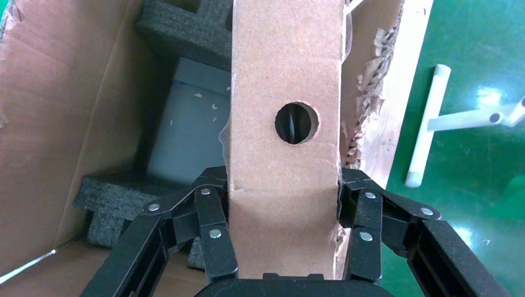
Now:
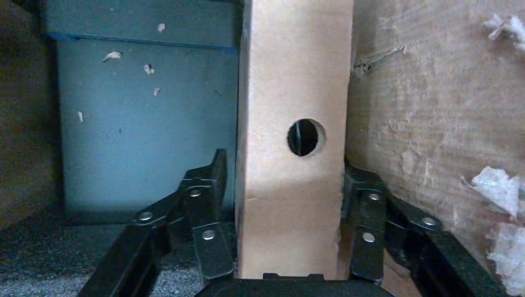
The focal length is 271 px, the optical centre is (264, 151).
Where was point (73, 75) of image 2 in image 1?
[174, 101]
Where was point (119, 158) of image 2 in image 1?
[183, 150]
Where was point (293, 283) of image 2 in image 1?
on the gripper
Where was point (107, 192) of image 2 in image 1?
[170, 168]
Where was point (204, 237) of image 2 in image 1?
on the gripper
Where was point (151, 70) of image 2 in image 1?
[215, 107]
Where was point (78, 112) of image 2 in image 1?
[171, 120]
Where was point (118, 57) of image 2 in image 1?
[200, 96]
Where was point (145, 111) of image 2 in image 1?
[205, 128]
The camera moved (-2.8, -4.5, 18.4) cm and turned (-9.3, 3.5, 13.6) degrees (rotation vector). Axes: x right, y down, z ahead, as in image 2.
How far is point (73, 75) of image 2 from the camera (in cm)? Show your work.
Same point in image 1: (174, 101)
Lens distortion: small
Without the rotation = (174, 101) rotated by (9.3, -3.5, -13.6) degrees = (136, 79)
Disparity in x = 136 - 73 = 63 px
Pixels from centre = 136 - 264 = -128 px
Depth = (focal length * move right - pixels from centre * move ahead) / disparity = (271 * (-2.8) - (-128) * 18.4) / 63 = (-758.8 - (-2355.2)) / 63 = 1596.4 / 63 = 25.3 cm
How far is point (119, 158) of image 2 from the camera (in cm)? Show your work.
Same point in image 1: (183, 150)
Lens distortion: small
Without the rotation = (183, 150) rotated by (9.3, -3.5, -13.6) degrees = (161, 127)
Disparity in x = 161 - 119 = 42 px
Pixels from centre = 161 - 264 = -103 px
Depth = (focal length * move right - pixels from centre * move ahead) / disparity = (271 * (-2.8) - (-103) * 18.4) / 42 = (-758.8 - (-1895.2)) / 42 = 1136.4 / 42 = 27.1 cm
